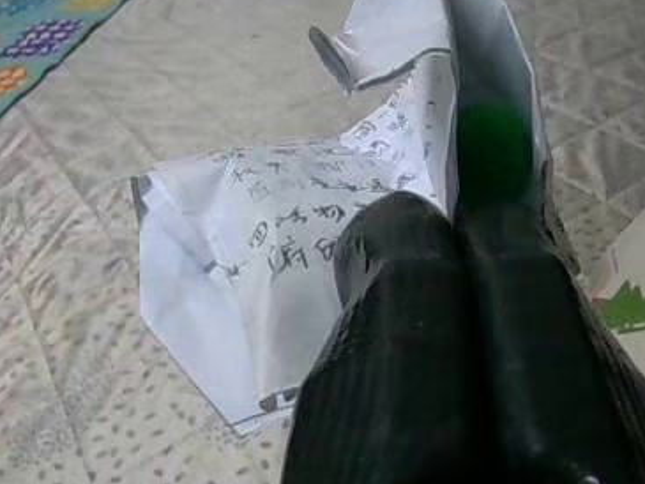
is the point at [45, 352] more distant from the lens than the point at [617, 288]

yes

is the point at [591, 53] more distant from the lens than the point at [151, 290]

yes

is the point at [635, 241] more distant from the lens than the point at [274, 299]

yes

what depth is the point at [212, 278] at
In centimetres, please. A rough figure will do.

13

